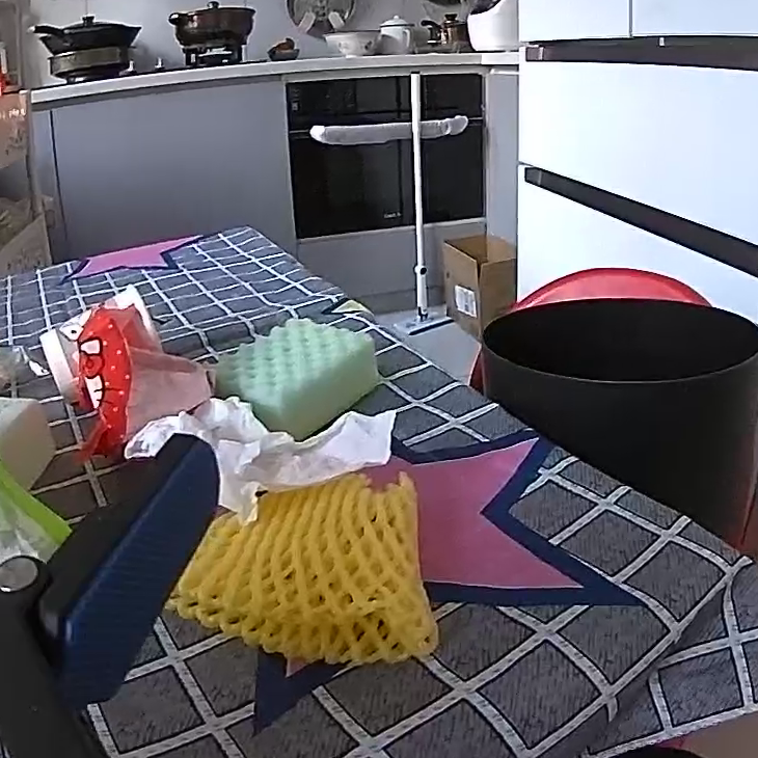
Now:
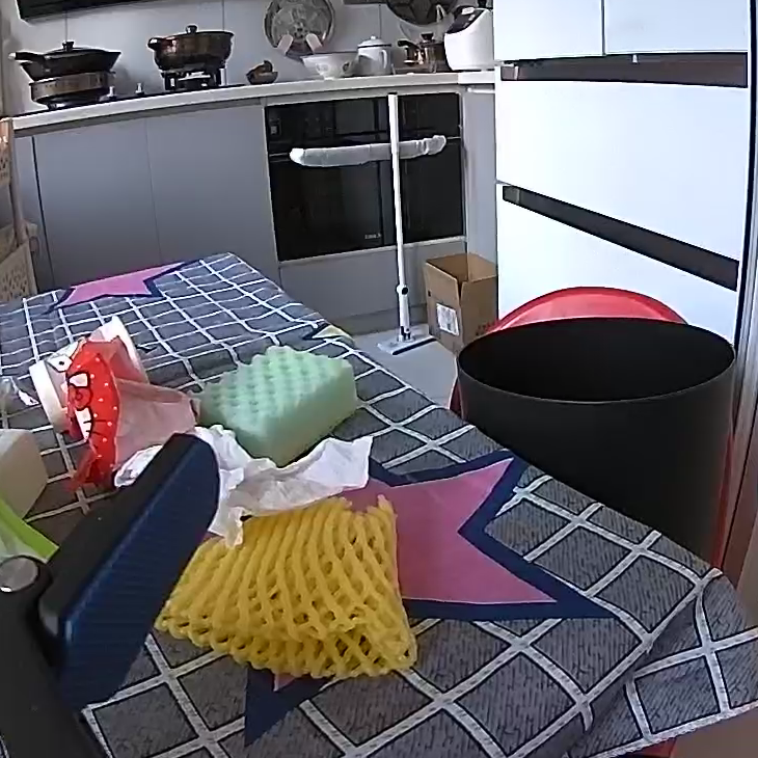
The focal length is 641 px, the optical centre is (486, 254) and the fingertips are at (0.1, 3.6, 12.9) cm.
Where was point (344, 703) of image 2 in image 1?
[359, 691]
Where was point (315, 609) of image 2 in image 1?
[332, 591]
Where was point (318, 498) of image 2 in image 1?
[336, 474]
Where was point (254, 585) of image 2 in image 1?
[268, 564]
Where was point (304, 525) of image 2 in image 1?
[322, 503]
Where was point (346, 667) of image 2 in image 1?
[362, 652]
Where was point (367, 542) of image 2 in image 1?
[387, 521]
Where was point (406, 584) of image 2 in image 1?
[427, 566]
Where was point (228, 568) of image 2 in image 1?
[242, 546]
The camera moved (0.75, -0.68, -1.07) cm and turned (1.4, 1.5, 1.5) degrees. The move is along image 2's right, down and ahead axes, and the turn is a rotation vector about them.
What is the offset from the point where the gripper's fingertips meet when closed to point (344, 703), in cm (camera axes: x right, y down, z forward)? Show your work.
In image 1: (359, 691)
Lens distortion: too large to triangulate
Depth ≈ 20.2 cm
Right of the camera ≈ -5.6 cm
Down from the camera ≈ 17.7 cm
From the fingertips = (right, down, depth) − fingertips = (-5.6, 17.7, 20.2) − (0.1, 3.6, 12.9) = (-5.7, 14.1, 7.3) cm
Between the fingers? no
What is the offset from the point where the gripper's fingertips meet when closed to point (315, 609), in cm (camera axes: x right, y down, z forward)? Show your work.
In image 1: (332, 591)
Lens distortion: too large to triangulate
Depth ≈ 22.0 cm
Right of the camera ≈ -6.8 cm
Down from the camera ≈ 14.1 cm
From the fingertips = (right, down, depth) − fingertips = (-6.8, 14.1, 22.0) − (0.1, 3.6, 12.9) = (-6.9, 10.5, 9.1) cm
Between the fingers? no
